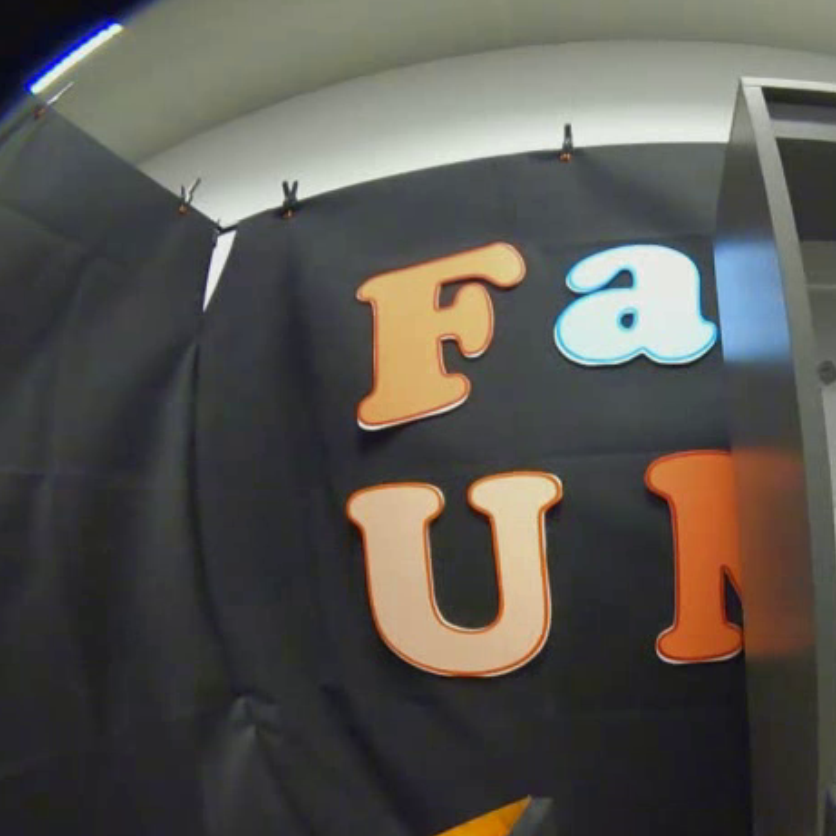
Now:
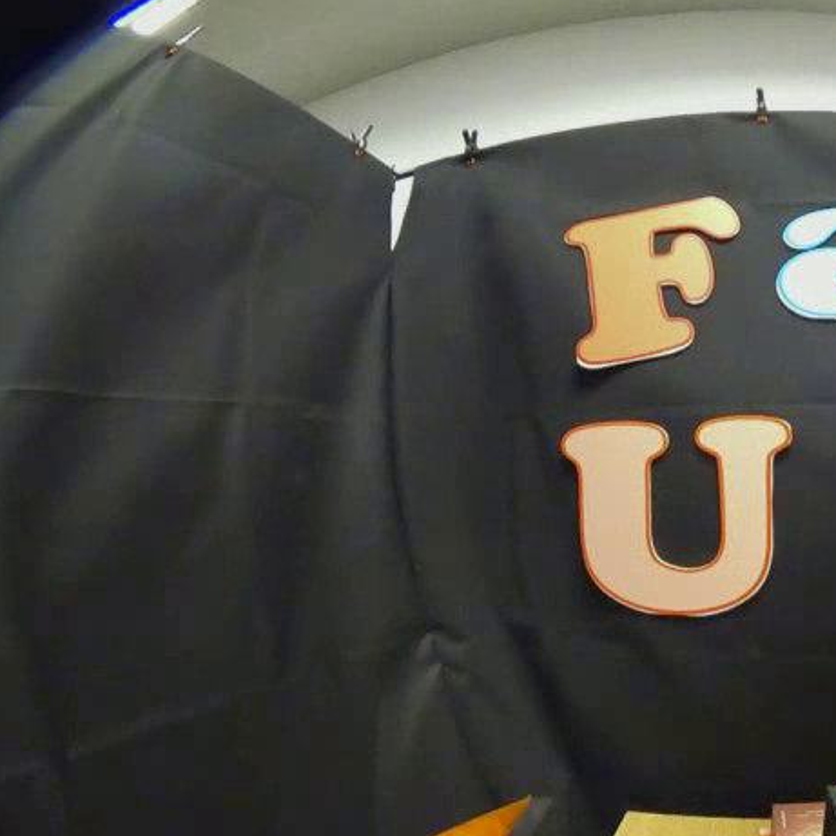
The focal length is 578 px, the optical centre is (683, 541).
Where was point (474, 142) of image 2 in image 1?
[293, 193]
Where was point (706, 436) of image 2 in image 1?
[479, 494]
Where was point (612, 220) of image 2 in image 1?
[402, 273]
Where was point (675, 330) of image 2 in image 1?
[452, 386]
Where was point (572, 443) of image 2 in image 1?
[355, 506]
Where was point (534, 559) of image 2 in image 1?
[336, 621]
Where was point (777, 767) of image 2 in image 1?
[581, 825]
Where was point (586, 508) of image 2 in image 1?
[372, 572]
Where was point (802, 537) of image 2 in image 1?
[579, 593]
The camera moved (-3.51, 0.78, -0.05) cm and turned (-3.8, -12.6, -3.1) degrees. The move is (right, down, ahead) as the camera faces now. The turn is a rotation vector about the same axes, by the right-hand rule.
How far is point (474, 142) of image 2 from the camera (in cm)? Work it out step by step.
Match in image 1: (293, 193)
Lens distortion: too large to triangulate
Depth ≈ 21.5 cm
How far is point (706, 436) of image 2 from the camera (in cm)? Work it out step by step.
Match in image 1: (479, 494)
Lens distortion: too large to triangulate
Depth ≈ 20.7 cm
